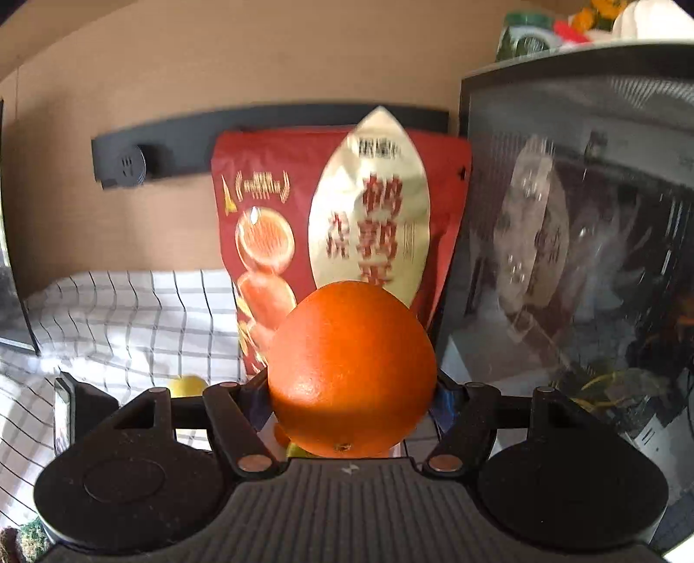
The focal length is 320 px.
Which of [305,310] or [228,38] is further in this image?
[228,38]

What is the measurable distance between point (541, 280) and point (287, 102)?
0.324 metres

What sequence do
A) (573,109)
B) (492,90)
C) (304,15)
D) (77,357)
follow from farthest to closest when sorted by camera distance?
(77,357) > (304,15) > (492,90) > (573,109)

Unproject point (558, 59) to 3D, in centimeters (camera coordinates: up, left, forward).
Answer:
(14.7, -13.2, 13.4)

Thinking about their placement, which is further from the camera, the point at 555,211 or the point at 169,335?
the point at 169,335

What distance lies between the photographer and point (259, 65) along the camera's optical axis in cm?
30.4

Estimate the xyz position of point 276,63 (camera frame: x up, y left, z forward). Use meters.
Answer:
(0.267, 0.087, 0.305)

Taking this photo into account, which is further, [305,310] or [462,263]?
[462,263]

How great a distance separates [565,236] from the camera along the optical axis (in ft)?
0.621

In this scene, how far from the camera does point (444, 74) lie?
0.316 metres

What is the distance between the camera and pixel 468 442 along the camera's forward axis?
63mm

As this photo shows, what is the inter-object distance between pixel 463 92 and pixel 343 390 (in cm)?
31.3

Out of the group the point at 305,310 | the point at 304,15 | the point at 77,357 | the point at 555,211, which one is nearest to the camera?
the point at 305,310

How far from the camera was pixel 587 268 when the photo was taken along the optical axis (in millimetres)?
185

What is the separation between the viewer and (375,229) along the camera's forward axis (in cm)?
30.3

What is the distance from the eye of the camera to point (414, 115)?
335 mm

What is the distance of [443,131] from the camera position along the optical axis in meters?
0.344

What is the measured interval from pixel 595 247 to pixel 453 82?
27.0cm

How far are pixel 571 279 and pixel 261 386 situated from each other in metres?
0.214

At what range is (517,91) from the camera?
0.192 metres

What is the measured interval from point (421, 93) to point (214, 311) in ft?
1.383

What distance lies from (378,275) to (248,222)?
0.485 ft

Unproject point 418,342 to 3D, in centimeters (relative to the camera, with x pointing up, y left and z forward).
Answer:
(-1.7, -2.3, 10.5)
